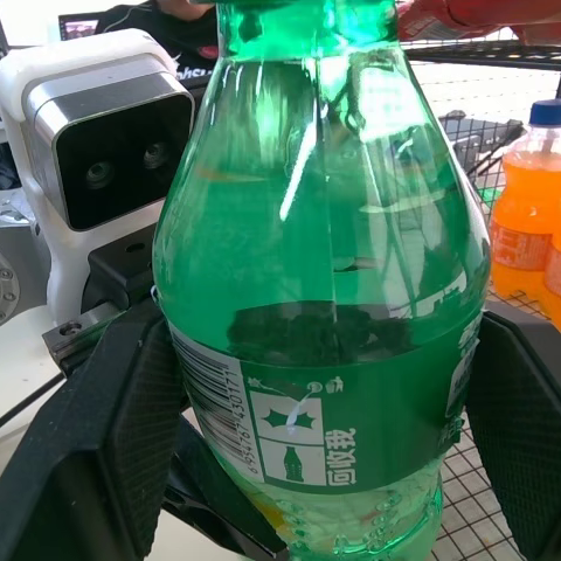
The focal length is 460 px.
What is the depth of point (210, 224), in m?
0.07
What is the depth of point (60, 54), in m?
0.12
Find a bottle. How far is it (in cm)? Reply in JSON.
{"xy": [331, 336], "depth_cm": 6.2}
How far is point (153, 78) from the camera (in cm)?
12.5
